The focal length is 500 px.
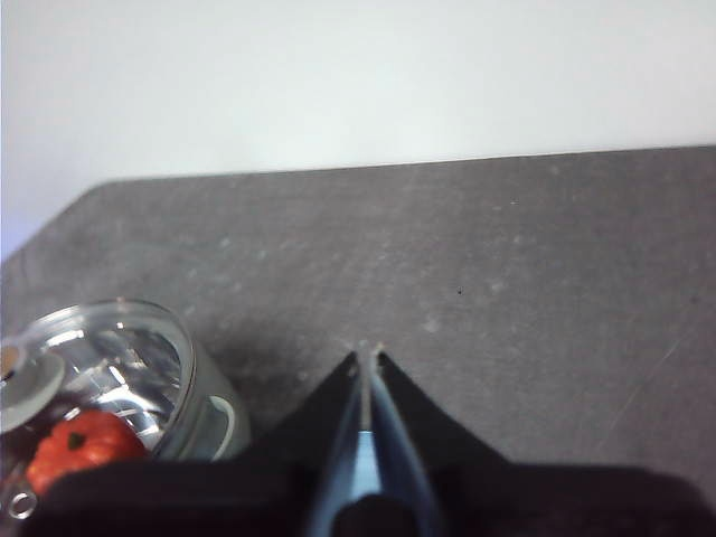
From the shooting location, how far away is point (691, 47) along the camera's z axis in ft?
1.975

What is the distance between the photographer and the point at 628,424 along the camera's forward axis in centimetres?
41.2

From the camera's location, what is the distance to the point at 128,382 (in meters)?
0.483

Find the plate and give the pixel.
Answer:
[361, 474]

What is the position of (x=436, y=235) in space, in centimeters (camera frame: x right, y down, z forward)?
(9.1, -4.1, 65.4)

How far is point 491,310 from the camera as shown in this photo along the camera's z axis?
537 millimetres

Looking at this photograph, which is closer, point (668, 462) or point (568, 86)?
point (668, 462)

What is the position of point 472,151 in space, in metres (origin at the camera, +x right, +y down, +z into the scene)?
(0.162, -0.178, 0.775)

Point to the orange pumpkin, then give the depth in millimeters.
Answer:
[84, 442], 386 millimeters

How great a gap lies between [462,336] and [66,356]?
376 mm

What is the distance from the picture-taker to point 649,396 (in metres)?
0.426

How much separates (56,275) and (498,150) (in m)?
0.706

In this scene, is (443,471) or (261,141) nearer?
(443,471)

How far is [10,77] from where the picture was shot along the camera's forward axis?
2.983 ft

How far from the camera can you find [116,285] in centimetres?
72.8

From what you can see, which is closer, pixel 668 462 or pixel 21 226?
pixel 668 462

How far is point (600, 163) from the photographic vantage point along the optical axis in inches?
27.09

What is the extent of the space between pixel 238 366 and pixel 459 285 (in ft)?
0.863

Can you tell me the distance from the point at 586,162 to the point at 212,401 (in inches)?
22.85
